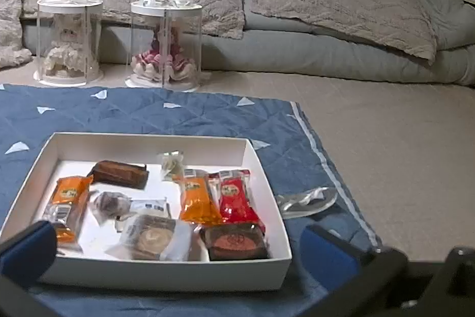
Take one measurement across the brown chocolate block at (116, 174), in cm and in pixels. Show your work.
Real size ≈ 8.9 cm
Edge pixels: (90, 171), (148, 178)
Size in pixels = sqrt((148 - 90)^2 + (178 - 171)^2) = 58 px
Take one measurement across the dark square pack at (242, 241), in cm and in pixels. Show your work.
Real size ≈ 7.0 cm
Edge pixels: (204, 243), (264, 240)
Size in pixels = sqrt((264 - 204)^2 + (243 - 240)^2) = 60 px
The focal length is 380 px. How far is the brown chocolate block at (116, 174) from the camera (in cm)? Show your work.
Depth = focal length * real size / size in pixels = 380 * 8.9 / 58 = 58.3 cm
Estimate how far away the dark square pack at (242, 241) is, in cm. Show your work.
Depth = focal length * real size / size in pixels = 380 * 7.0 / 60 = 44.3 cm
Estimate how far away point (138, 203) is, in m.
0.515
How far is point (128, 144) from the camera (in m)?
0.608
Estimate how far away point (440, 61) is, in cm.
114.7
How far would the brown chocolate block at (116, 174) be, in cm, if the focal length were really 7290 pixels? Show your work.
Depth = focal length * real size / size in pixels = 7290 * 8.9 / 58 = 1118.6 cm
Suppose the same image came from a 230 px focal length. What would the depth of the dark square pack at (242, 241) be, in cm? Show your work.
Depth = focal length * real size / size in pixels = 230 * 7.0 / 60 = 26.8 cm
